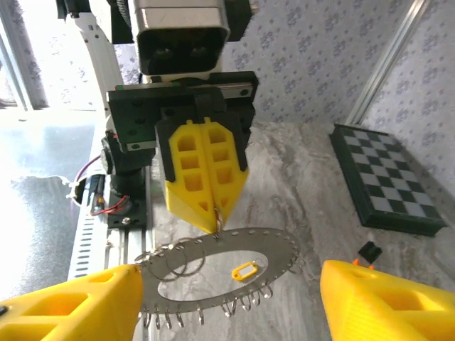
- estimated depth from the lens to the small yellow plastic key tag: 487 mm
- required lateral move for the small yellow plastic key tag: right
